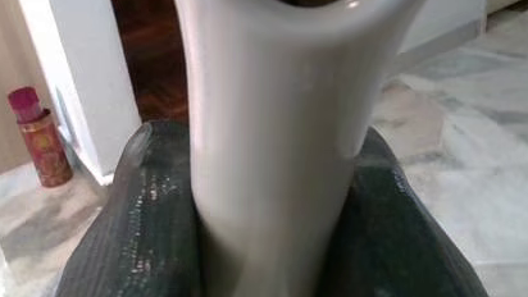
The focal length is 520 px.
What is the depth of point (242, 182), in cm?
6.2
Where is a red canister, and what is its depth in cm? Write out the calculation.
Location: (41, 136)
Edge pixels: (24, 142), (56, 130)
Apparent size = sqrt((56 - 24)^2 + (142 - 130)^2) = 34 px
Actual size ≈ 9.6 cm
Distance from the camera = focal length * actual size / apparent size = 520 * 9.6 / 34 = 146.8 cm
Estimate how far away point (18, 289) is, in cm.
118.6
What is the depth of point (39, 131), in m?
1.46
